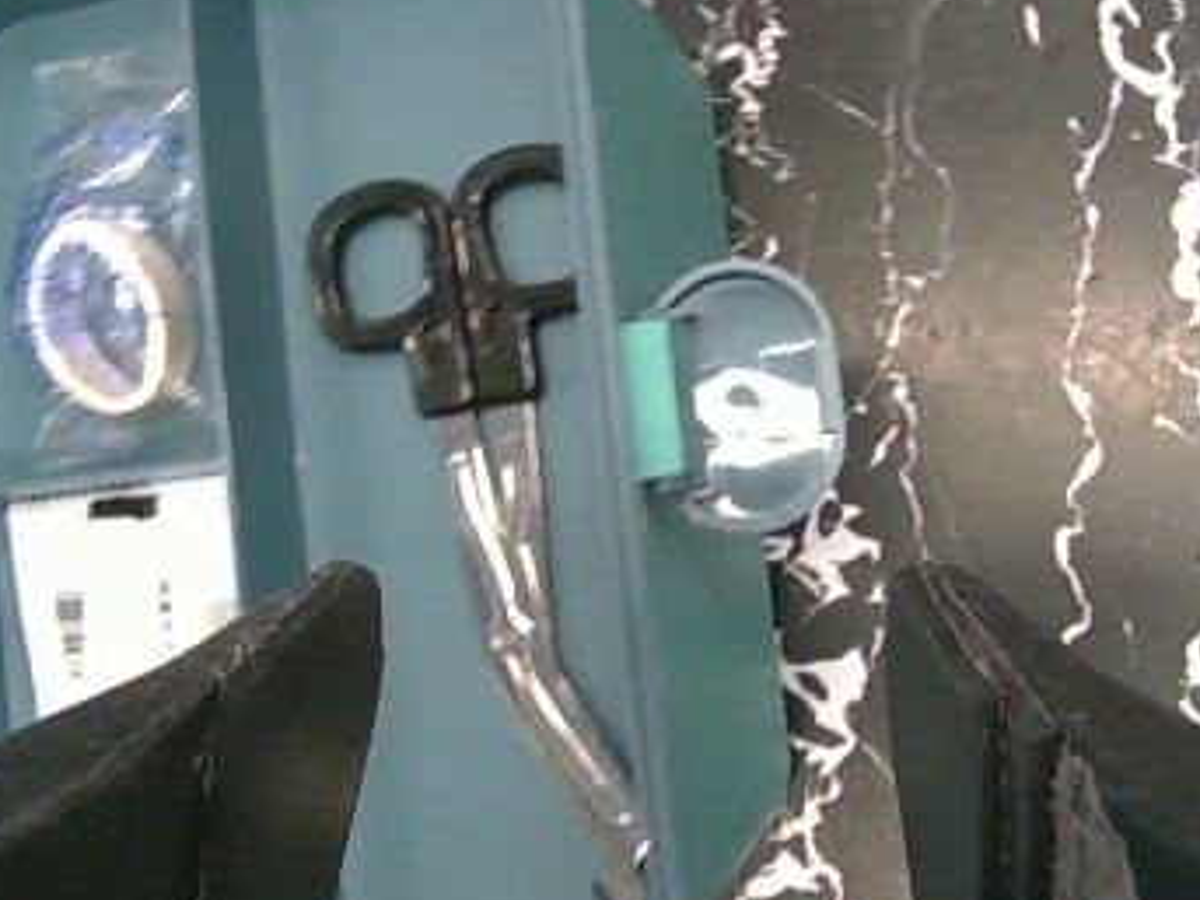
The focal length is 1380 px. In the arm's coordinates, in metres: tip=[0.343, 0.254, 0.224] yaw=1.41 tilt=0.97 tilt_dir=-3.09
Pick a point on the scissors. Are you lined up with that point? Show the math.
Scissors: at (467, 341)
Where the gripper would land if it went straight down: (891, 548)
Gap right in the image ≈ -0.065 m
Gap up in the image ≈ 0.041 m
Image right, in the arm's axes = (cos(yaw), sin(yaw)) = (cos(1.41), sin(1.41)) = (0.160, 0.987)
Image up, in the arm's axes = (-sin(yaw), cos(yaw)) = (-0.987, 0.160)
Move = gap right × image right + gap up × image up = -0.065 × (0.160, 0.987) + 0.041 × (-0.987, 0.160) = (-0.051, -0.058) m
Goal = tip + move = (0.343, 0.254) + (-0.051, -0.058) = (0.292, 0.196) m
Length of the move = √((-0.051)² + (-0.058)²) = 0.077 m
Lined up (within 0.02 m)? 0.077 ≥ 0.02, so no
